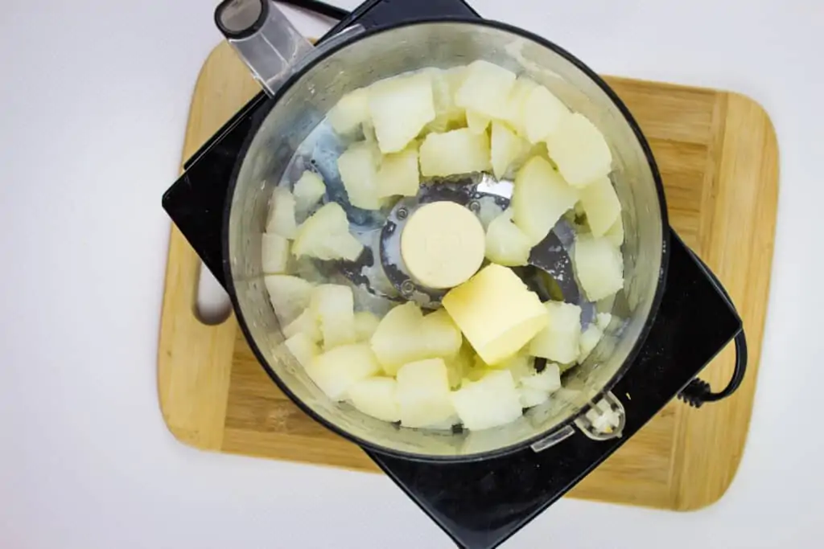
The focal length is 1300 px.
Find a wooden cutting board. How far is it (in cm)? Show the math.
Location: (701, 210)
Edges: (162, 358), (770, 260)
Span in the image = sqrt((770 - 162)**2 + (358 - 260)**2) = 616 px
Physical span ~ 34.1 cm
Depth = focal length * physical span / span in the image = 1300 * 34.1 / 616 = 72.0 cm
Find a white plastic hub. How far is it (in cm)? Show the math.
Location: (442, 244)
Edges: (434, 287), (451, 202)
Span in the image = sqrt((451 - 434)**2 + (287 - 202)**2) = 87 px
Physical span ~ 4.2 cm
Depth = focal length * physical span / span in the image = 1300 * 4.2 / 87 = 62.8 cm
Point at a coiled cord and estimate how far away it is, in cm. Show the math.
Location: (701, 387)
Edges: (713, 402), (716, 276)
Span in the image = sqrt((716 - 713)**2 + (402 - 276)**2) = 126 px
Physical span ~ 6.6 cm
Depth = focal length * physical span / span in the image = 1300 * 6.6 / 126 = 68.1 cm
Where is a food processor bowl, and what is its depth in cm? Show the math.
Location: (322, 147)
Edges: (256, 114), (645, 335)
Span in the image = sqrt((645 - 256)**2 + (335 - 114)**2) = 447 px
Physical span ~ 20.7 cm
Depth = focal length * physical span / span in the image = 1300 * 20.7 / 447 = 60.2 cm
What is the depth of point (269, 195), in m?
0.628
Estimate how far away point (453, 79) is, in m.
0.624
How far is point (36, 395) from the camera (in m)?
0.777
